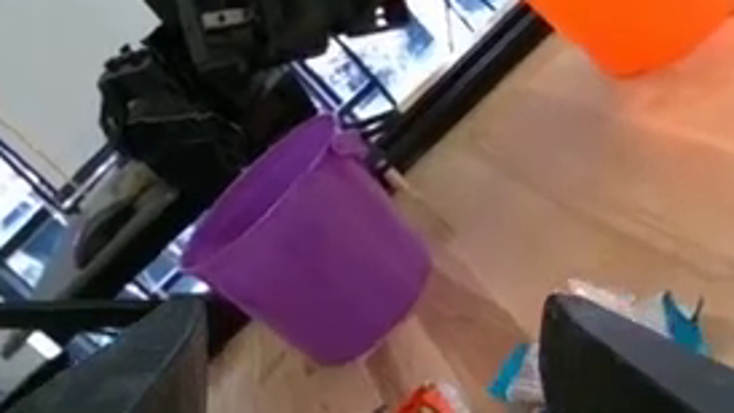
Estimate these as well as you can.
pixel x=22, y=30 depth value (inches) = 128.1
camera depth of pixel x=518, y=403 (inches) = 16.5
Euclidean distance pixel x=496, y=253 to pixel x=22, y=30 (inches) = 123.4
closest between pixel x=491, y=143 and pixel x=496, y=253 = pixel x=496, y=253
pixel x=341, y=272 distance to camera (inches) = 21.7
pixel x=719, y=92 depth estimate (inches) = 19.5
